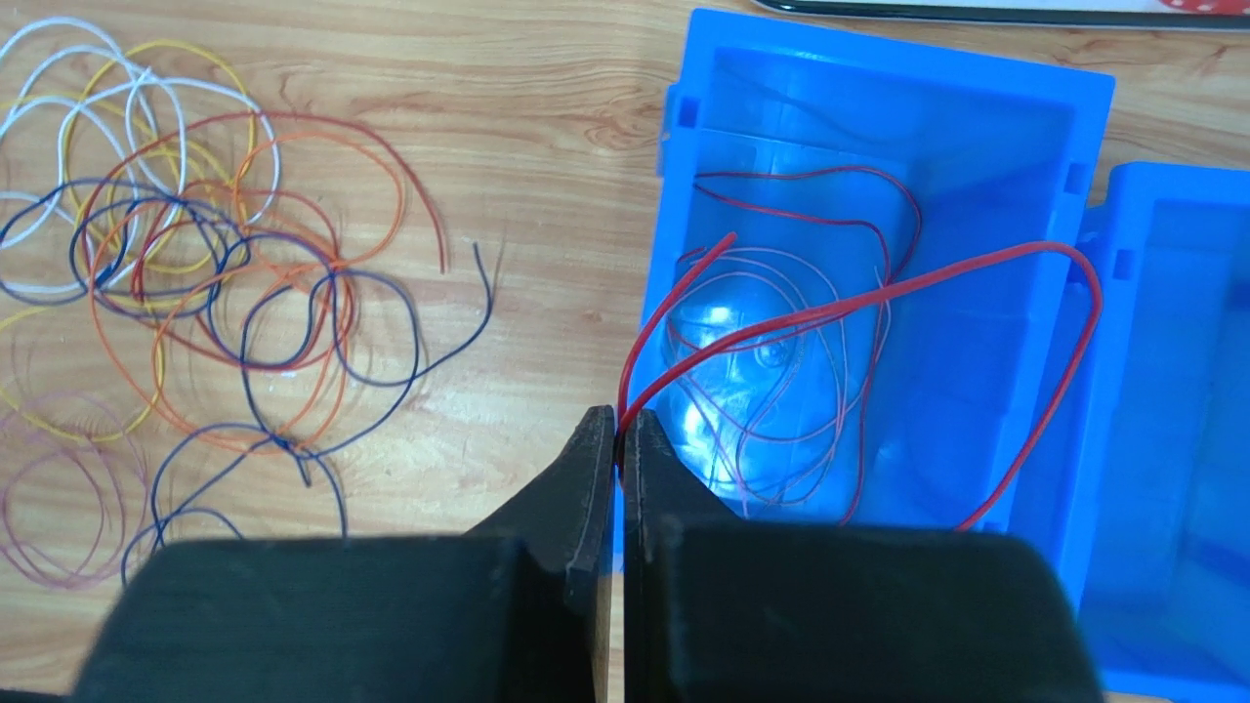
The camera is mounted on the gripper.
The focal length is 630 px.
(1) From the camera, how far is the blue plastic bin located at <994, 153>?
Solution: ~259 millimetres
